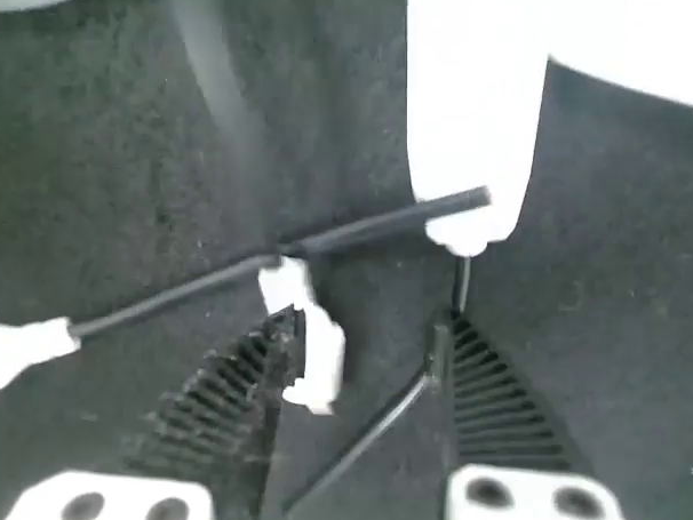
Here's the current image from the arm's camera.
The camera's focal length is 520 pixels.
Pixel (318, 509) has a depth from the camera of 188 mm.
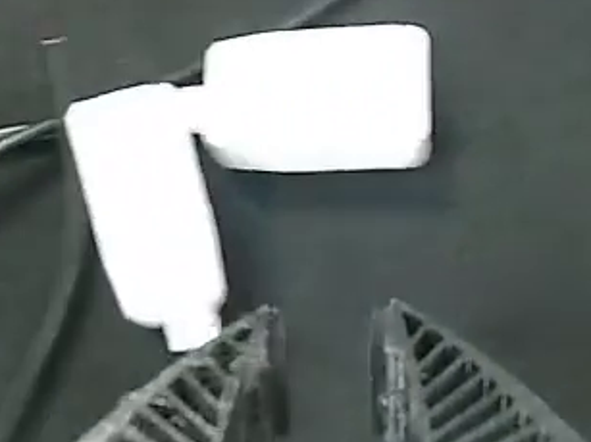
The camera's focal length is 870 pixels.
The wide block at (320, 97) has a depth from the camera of 196 mm.
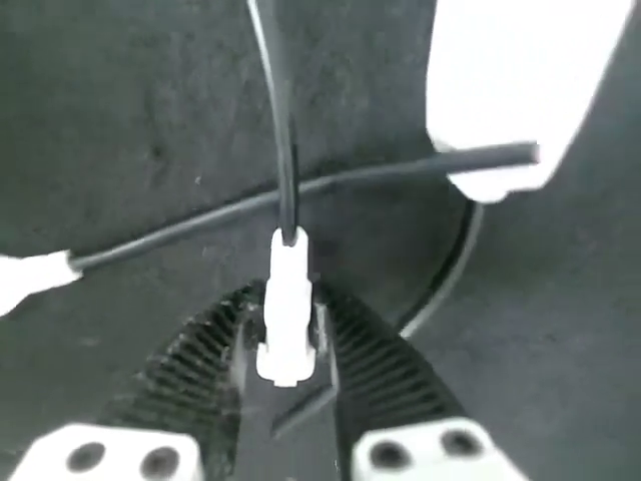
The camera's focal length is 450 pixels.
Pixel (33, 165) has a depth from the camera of 120 mm.
